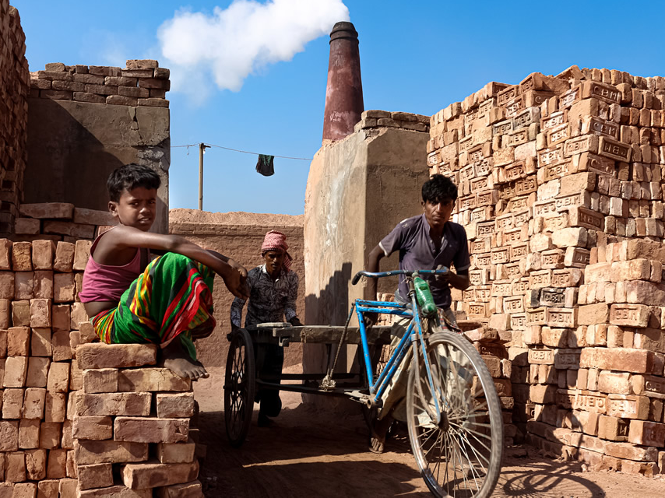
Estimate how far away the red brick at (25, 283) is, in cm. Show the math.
Edges: (24, 271), (24, 299)
Actual size ≈ 20.1 cm
Size in the image = 299 - 271 = 28 px
Focal length ≈ 620 px
Depth = focal length × actual size / size in the image = 620 × 20.1 / 28 = 445.1 cm
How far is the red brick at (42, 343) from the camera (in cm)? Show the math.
Edges: (41, 328), (41, 356)
Actual size ≈ 20.6 cm
Size in the image = 356 - 328 = 28 px
Depth = focal length × actual size / size in the image = 620 × 20.6 / 28 = 456.1 cm
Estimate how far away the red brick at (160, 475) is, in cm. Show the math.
Edges: (122, 477), (198, 472)
Actual size ≈ 38.8 cm
Size in the image = √((198 - 122)² + (477 - 472)²) = 76 px
Depth = focal length × actual size / size in the image = 620 × 38.8 / 76 = 316.5 cm
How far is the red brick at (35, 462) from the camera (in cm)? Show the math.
Edges: (35, 449), (35, 480)
Actual size ≈ 22.4 cm
Size in the image = 480 - 449 = 31 px
Depth = focal length × actual size / size in the image = 620 × 22.4 / 31 = 448.0 cm
